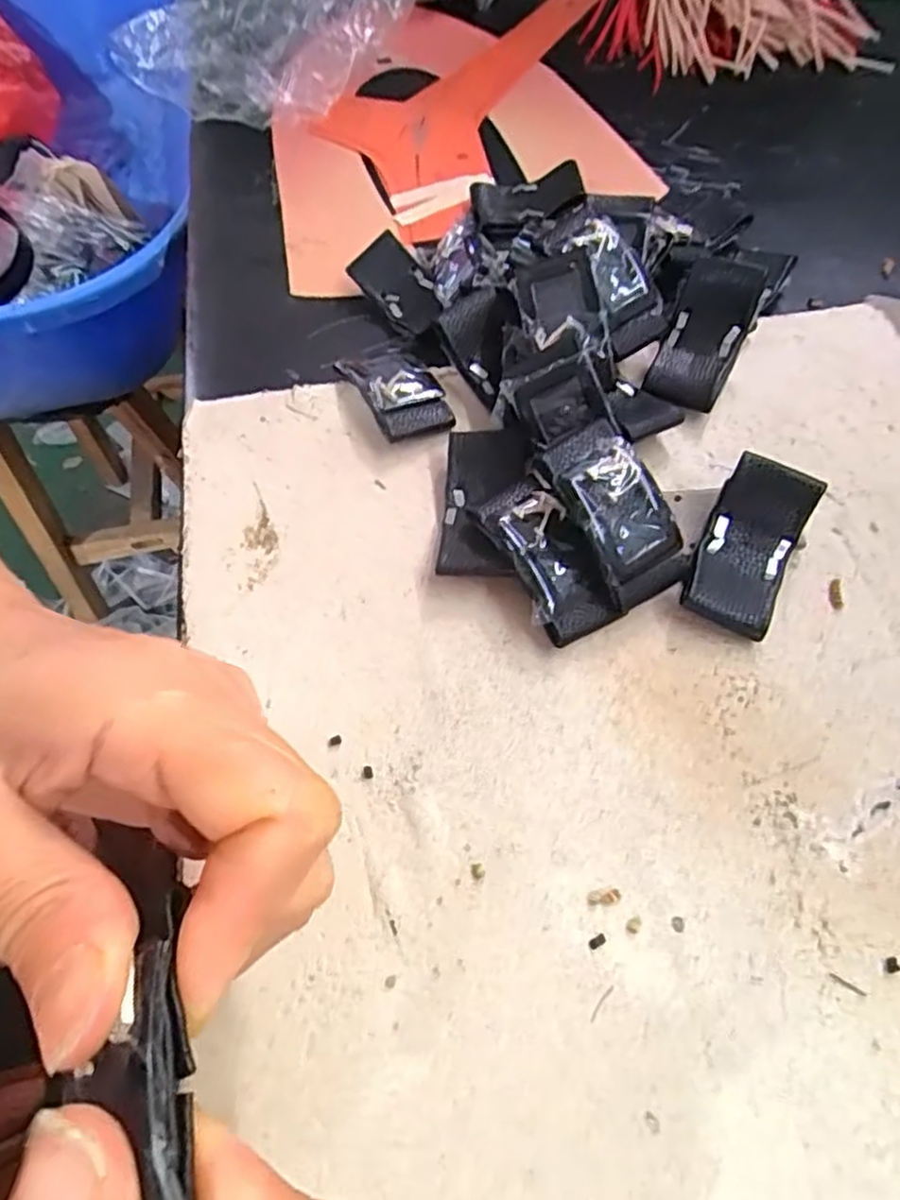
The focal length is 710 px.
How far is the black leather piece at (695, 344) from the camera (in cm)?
28.0
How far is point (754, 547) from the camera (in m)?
0.229
